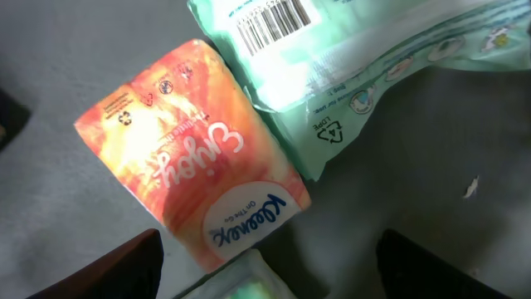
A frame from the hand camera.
the green packet at [318, 54] horizontal side vs hand - right
remaining stroke from fingertips to the green packet at [318, 54] - 0.027 m
gripper-frame up/down to the green packet at [318, 54] - up: 0.061 m
